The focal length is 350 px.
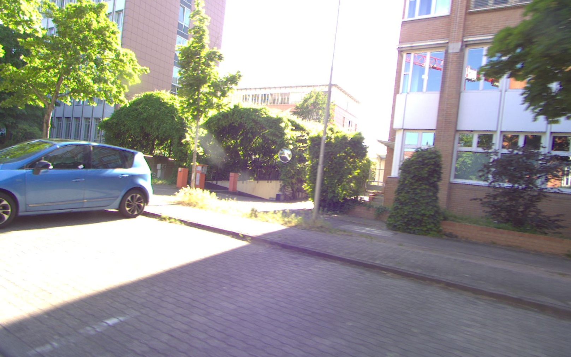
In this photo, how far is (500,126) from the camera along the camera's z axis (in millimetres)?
14237

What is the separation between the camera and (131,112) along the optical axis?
2561 centimetres

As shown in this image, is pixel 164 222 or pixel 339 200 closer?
pixel 164 222

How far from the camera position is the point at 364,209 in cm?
1370

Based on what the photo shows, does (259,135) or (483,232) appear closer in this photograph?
(483,232)

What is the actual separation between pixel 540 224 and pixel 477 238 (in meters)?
2.50

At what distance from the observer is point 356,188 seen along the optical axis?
14430mm

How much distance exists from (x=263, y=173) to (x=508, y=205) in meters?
20.8

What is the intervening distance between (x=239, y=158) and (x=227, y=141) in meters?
3.59

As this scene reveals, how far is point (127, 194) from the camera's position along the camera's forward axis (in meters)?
7.94

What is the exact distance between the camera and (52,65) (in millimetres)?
16456

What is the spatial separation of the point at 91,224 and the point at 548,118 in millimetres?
9168

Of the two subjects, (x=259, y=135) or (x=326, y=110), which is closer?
(x=326, y=110)

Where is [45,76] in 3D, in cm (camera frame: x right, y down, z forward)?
(-1173, -477, 1705)

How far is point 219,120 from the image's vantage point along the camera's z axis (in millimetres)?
21676

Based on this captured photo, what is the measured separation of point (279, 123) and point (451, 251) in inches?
534

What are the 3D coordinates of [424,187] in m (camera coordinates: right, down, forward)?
(4.07, 0.25, 10.24)

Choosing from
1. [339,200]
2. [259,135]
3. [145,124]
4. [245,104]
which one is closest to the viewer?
[339,200]

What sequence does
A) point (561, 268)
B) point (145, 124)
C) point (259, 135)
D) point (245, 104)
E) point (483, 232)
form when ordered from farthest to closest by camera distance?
point (145, 124), point (259, 135), point (245, 104), point (483, 232), point (561, 268)

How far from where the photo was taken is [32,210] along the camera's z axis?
20.8 feet

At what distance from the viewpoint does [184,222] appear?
801 centimetres

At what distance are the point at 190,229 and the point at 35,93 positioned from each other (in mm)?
13902

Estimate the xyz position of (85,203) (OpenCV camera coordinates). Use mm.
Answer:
(-4113, 488, 7149)
